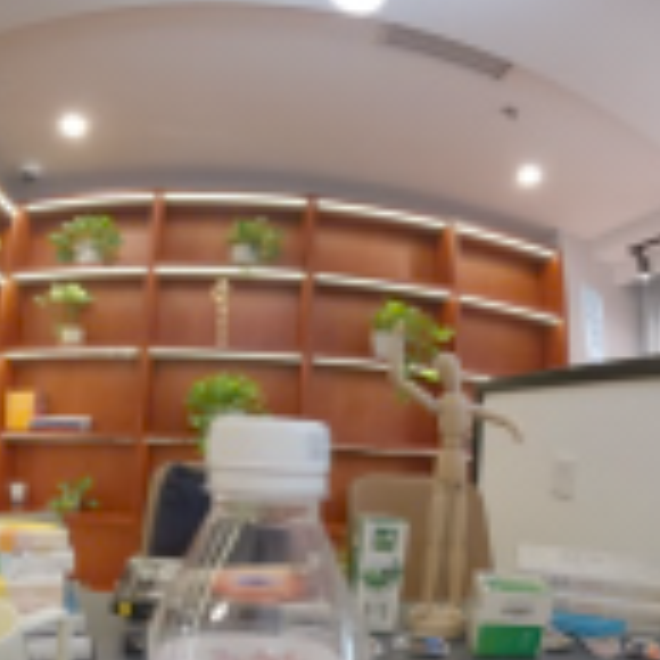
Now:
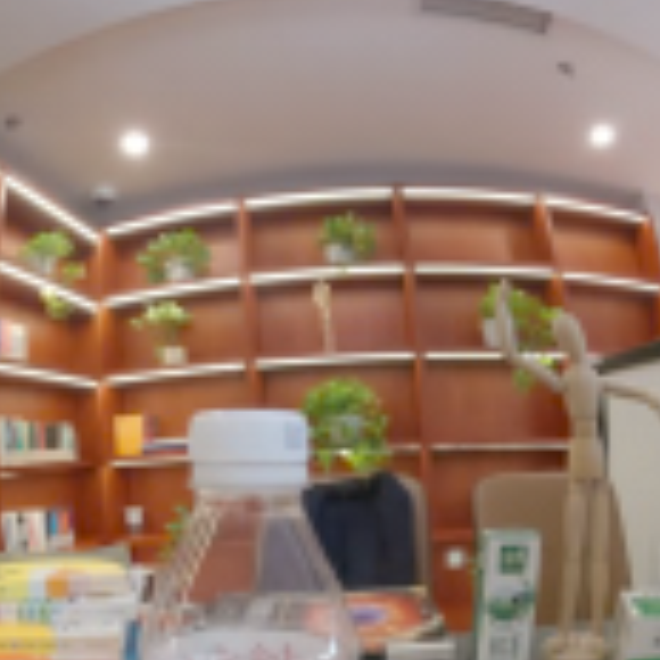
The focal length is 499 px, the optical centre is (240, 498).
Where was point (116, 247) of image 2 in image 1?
[32, 224]
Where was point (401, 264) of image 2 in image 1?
[303, 271]
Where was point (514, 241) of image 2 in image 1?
[417, 262]
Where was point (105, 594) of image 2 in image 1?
[46, 549]
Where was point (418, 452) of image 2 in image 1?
hidden
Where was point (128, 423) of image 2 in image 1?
[19, 398]
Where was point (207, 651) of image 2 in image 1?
moved
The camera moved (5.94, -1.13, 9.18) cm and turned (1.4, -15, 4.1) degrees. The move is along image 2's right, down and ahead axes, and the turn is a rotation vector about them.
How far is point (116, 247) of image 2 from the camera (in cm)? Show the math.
In image 1: (32, 224)
Lens distortion: too large to triangulate
Depth by eye: about 250.1 cm
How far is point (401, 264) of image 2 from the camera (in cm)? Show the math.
In image 1: (303, 271)
Lens distortion: too large to triangulate
Depth by eye: about 210.1 cm
